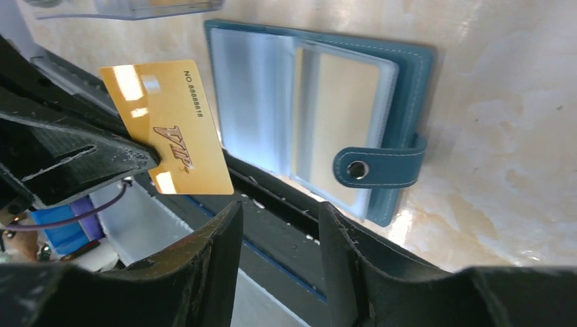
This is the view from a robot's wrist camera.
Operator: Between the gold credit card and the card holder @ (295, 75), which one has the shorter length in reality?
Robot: The gold credit card.
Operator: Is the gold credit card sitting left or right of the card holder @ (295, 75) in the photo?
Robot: Left.
